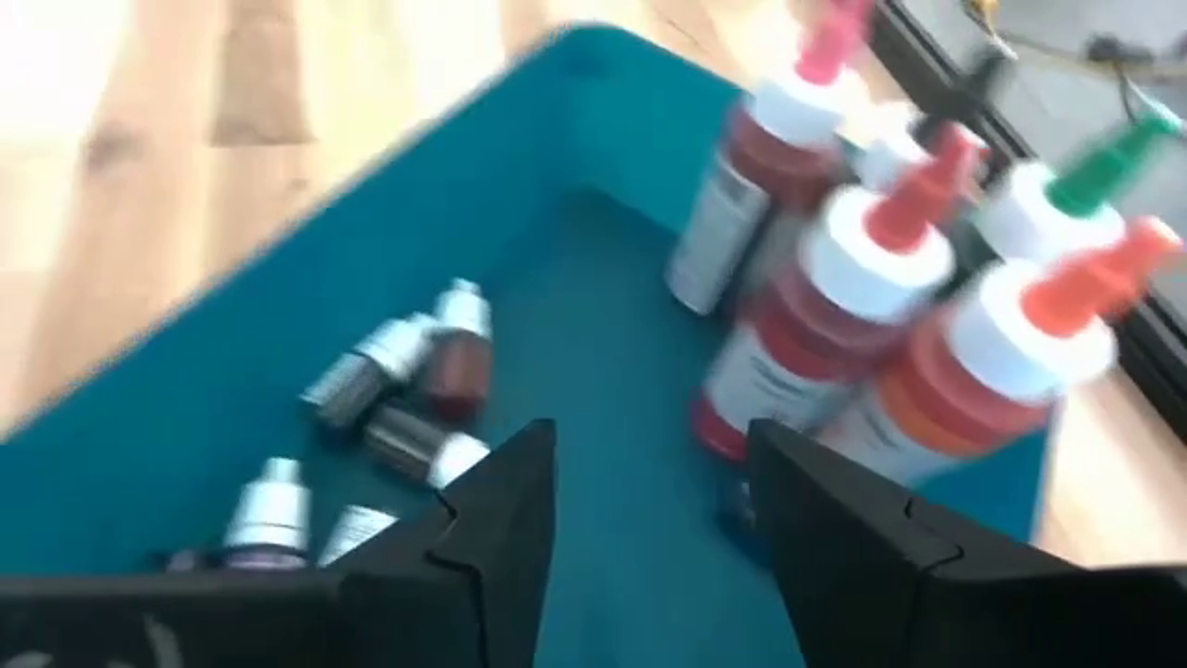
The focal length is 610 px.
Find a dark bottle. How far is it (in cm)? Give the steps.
Pixel: (464, 355)
Endpoints: (435, 347), (492, 355)
Size in the image = √((492 - 435)² + (355 - 347)²) = 58 px
Physical size ≈ 1.8 cm
Distance from the camera = focal length × physical size / size in the image = 610 × 1.8 / 58 = 18.9 cm
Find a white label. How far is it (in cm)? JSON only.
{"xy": [731, 201], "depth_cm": 18.7}
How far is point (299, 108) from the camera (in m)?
0.27
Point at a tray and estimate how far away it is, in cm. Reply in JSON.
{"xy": [533, 201], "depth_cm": 24.1}
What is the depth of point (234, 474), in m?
0.17
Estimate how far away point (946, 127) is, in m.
0.15
